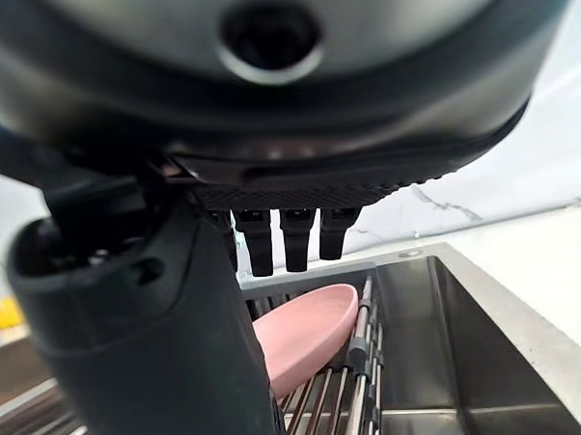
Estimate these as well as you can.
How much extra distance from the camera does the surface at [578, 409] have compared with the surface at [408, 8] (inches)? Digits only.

1.2

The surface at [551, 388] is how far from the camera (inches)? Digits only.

3.3

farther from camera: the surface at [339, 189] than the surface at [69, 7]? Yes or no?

yes

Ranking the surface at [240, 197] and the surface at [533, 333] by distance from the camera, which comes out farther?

surface at [533, 333]

